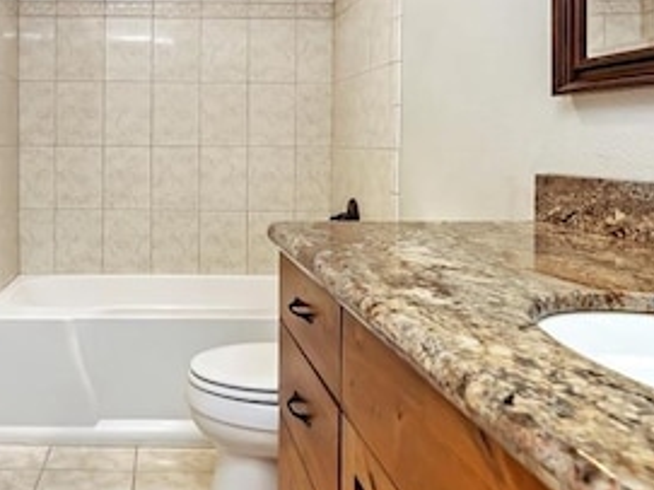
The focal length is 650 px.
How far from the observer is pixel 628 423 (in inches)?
17.6

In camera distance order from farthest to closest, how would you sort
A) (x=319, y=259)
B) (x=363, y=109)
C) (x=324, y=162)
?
(x=324, y=162) → (x=363, y=109) → (x=319, y=259)

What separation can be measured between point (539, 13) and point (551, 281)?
31.6 inches

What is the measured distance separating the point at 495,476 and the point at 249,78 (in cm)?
264

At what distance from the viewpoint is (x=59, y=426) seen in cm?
225

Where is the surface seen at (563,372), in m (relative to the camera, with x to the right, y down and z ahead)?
(0.16, 0.08, 0.53)

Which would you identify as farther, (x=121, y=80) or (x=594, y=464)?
(x=121, y=80)

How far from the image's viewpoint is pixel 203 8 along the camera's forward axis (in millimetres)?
2864

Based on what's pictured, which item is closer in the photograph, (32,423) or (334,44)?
(32,423)

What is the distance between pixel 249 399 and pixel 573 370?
1.23 meters

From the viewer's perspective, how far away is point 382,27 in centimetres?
235

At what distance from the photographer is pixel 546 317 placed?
2.59 ft

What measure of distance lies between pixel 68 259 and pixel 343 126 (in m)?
1.39

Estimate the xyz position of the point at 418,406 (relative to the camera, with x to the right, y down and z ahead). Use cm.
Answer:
(8, 15, 72)

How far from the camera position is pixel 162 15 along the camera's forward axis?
2818mm

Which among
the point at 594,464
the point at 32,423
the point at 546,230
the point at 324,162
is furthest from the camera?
the point at 324,162

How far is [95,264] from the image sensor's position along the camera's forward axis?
9.57 feet

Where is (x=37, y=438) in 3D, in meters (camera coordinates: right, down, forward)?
(-1.02, 0.68, 2.23)

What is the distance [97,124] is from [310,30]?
1092 millimetres

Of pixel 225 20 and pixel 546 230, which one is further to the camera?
pixel 225 20

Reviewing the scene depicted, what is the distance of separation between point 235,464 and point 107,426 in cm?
73

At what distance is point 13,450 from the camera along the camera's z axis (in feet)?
7.15

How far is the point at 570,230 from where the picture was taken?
138 cm
